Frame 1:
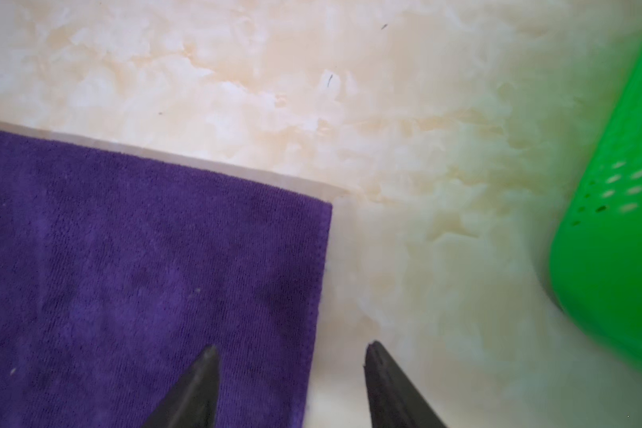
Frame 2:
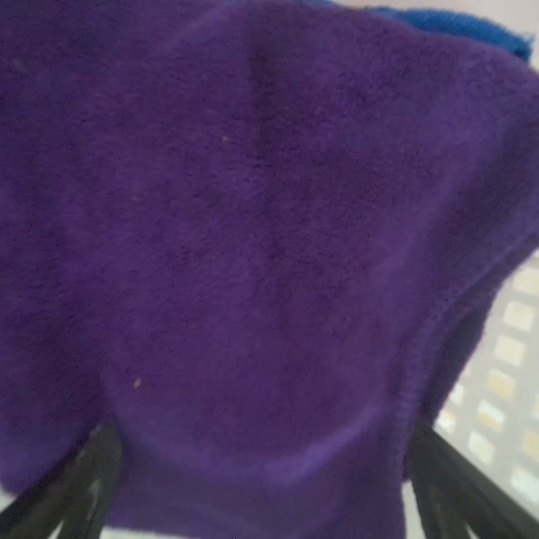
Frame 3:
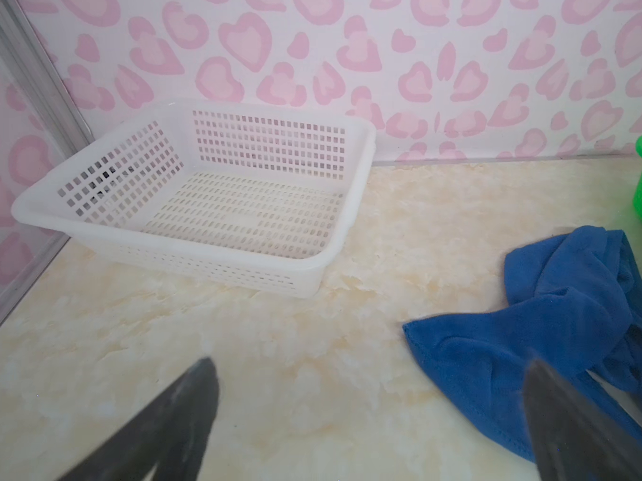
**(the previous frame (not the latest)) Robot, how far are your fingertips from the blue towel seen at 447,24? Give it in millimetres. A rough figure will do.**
118 mm

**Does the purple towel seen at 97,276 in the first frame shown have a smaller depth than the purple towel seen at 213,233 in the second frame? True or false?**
false

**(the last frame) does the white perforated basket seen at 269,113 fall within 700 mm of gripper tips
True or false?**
true

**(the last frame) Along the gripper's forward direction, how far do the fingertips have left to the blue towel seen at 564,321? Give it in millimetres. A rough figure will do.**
152 mm

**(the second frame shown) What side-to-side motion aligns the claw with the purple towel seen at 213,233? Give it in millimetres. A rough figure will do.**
left by 11 mm

